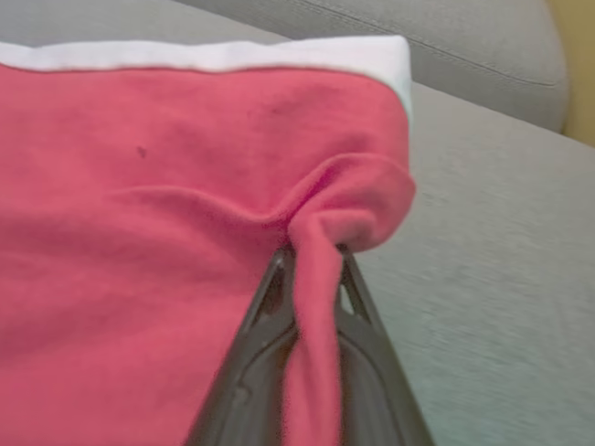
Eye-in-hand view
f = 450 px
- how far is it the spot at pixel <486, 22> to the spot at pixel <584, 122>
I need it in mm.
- 152 millimetres
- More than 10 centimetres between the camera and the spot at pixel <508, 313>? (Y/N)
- Y
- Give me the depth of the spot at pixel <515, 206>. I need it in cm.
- 23.1 centimetres
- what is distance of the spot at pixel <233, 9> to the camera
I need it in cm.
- 42.5 centimetres
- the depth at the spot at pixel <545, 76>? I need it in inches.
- 17.9 inches
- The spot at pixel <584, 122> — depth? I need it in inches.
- 18.6 inches
